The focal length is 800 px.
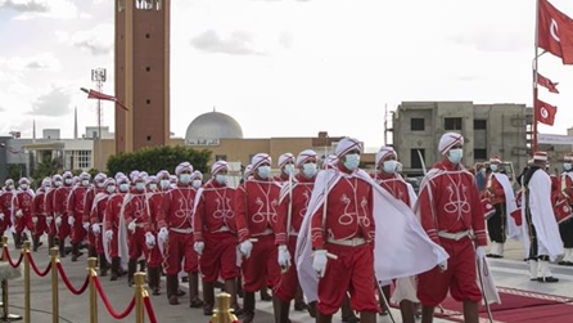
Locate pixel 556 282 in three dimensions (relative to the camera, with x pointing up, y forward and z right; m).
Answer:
(-2.03, 13.16, 4.53)

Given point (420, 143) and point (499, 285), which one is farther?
point (420, 143)

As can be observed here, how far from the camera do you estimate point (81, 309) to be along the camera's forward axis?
12.3m

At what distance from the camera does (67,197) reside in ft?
69.2

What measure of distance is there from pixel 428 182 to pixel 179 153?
70.0 m

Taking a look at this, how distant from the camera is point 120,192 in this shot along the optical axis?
1730 centimetres

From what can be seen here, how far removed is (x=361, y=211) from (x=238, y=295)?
439 cm

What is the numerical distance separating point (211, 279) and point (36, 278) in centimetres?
712

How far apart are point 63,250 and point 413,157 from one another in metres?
48.9

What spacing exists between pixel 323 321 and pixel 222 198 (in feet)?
12.8

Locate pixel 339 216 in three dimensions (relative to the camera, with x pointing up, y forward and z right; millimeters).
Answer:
(-551, 7997, 536)

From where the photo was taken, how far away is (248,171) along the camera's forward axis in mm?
11023

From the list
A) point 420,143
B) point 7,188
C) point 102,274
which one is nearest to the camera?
point 102,274

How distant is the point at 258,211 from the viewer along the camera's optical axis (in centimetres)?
1068

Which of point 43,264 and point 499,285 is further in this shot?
point 43,264

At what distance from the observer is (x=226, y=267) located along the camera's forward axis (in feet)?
36.6

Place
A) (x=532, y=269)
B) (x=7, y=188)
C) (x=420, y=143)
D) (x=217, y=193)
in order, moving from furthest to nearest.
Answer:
(x=420, y=143), (x=7, y=188), (x=532, y=269), (x=217, y=193)

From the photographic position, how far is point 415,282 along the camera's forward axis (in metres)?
9.12

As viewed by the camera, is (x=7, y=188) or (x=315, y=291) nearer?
(x=315, y=291)

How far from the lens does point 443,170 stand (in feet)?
28.9

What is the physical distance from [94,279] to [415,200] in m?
4.14

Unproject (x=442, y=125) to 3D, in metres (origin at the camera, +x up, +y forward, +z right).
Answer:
(3.11, 68.65, 13.57)

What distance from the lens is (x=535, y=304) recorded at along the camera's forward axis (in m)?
11.0
